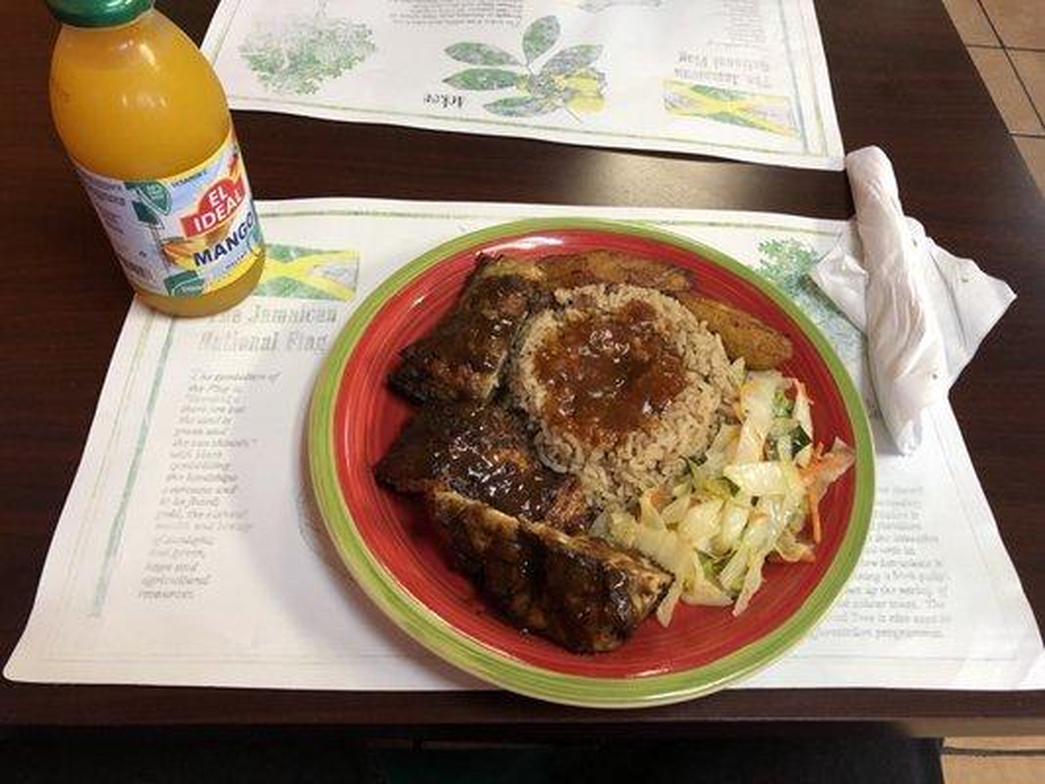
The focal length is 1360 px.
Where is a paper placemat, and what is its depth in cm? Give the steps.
Position in the image: (271, 577)
Endpoints: (75, 483), (993, 522)
Apparent size = √((993 - 75)² + (522 - 483)²) = 919 px
Real size ≈ 40.4 cm
Depth = focal length · real size / apparent size = 1360 · 40.4 / 919 = 59.8 cm
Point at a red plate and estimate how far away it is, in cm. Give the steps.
Position in the image: (416, 536)
Endpoints: (334, 398), (859, 543)
Apparent size = √((859 - 334)² + (543 - 398)²) = 545 px
Real size ≈ 23.7 cm
Depth = focal length · real size / apparent size = 1360 · 23.7 / 545 = 59.1 cm
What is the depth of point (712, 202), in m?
0.742
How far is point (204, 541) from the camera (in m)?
0.589
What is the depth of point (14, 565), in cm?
57.2
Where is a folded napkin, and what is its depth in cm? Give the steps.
Position in the image: (908, 300)
Endpoints: (865, 147), (920, 441)
Apparent size = √((920 - 865)² + (441 - 147)²) = 299 px
Real size ≈ 15.0 cm
Depth = focal length · real size / apparent size = 1360 · 15.0 / 299 = 68.2 cm
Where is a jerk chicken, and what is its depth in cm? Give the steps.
Position in the image: (504, 463)
Endpoints: (524, 628), (540, 259)
Apparent size = √((540 - 524)² + (628 - 259)²) = 369 px
Real size ≈ 16.0 cm
Depth = focal length · real size / apparent size = 1360 · 16.0 / 369 = 59.0 cm
